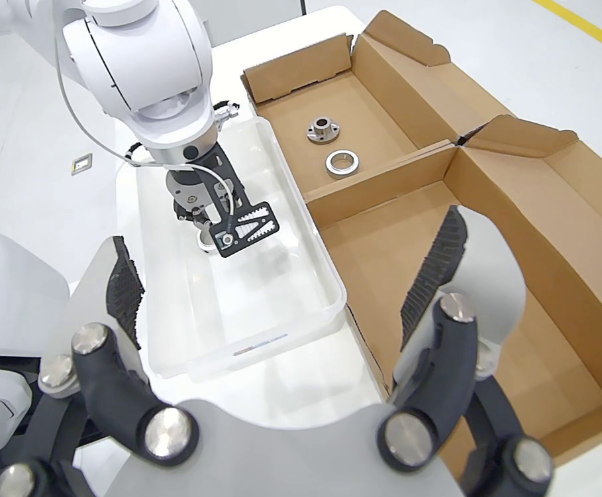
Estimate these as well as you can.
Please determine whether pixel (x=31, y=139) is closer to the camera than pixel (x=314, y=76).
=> No.
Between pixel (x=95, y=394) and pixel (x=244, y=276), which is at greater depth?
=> That would be pixel (x=244, y=276).
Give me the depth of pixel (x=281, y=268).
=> The depth is 43.0 centimetres.
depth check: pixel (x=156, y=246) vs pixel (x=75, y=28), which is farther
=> pixel (x=156, y=246)
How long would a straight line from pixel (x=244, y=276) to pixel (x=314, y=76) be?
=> Around 40.7 centimetres, point to point.
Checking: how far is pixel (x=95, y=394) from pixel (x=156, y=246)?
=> Just about 39.0 centimetres.
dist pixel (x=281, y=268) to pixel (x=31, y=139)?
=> roughly 221.8 centimetres
